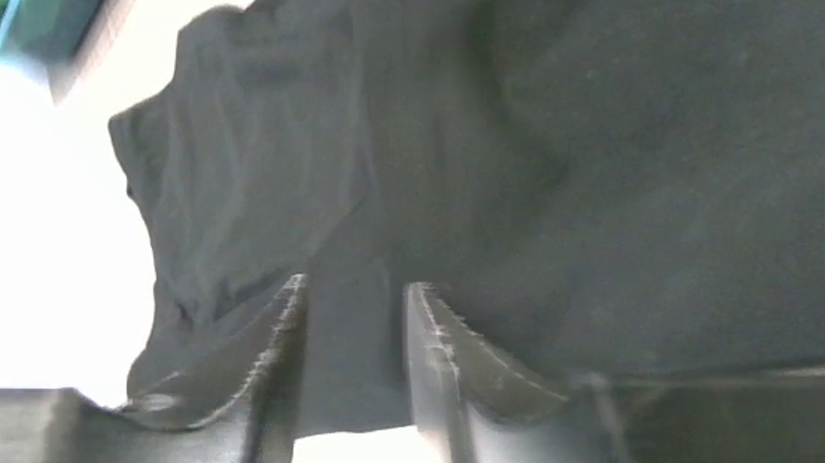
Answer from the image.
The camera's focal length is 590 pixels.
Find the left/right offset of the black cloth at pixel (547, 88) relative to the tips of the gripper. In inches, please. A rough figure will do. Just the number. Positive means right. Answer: 3
